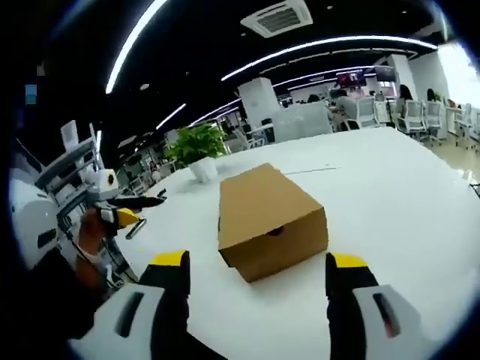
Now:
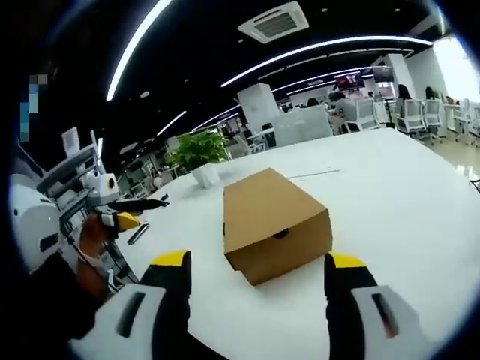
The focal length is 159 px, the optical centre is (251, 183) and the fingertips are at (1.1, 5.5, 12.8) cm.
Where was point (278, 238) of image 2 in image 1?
[273, 236]
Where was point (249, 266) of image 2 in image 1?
[244, 263]
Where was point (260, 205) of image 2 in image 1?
[256, 200]
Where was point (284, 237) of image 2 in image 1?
[279, 234]
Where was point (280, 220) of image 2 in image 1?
[275, 216]
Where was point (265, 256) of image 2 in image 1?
[260, 254]
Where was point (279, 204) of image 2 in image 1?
[274, 200]
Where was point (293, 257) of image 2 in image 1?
[289, 255]
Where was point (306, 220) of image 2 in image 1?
[301, 218]
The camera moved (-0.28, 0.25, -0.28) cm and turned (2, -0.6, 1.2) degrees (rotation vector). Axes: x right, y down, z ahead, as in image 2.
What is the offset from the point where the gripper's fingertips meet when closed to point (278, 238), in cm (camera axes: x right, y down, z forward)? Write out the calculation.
Same point in image 1: (273, 236)
Lens distortion: small
Without the rotation = (273, 236) rotated by (-2, 0.6, -1.2) degrees = (276, 242)
Shift in y = 242 − 238 = 4 px, too small to triangulate
Depth by eye ≈ 19.4 cm
Right of the camera ≈ 3.6 cm
Down from the camera ≈ 7.2 cm
Offset = (right, down, depth) − fingertips = (3.6, 7.2, 19.4) − (1.1, 5.5, 12.8) = (2.5, 1.7, 6.6) cm
Between the fingers? no
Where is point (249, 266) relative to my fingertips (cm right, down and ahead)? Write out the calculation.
Same point in image 1: (244, 263)
Lens distortion: small
Without the rotation = (244, 263) rotated by (-2, 0.6, -1.2) degrees = (247, 270)
Shift in y = 270 − 266 = 4 px, too small to triangulate
Depth by eye ≈ 19.9 cm
Right of the camera ≈ -0.2 cm
Down from the camera ≈ 11.7 cm
Offset = (right, down, depth) − fingertips = (-0.2, 11.7, 19.9) − (1.1, 5.5, 12.8) = (-1.3, 6.2, 7.1) cm
Between the fingers? no
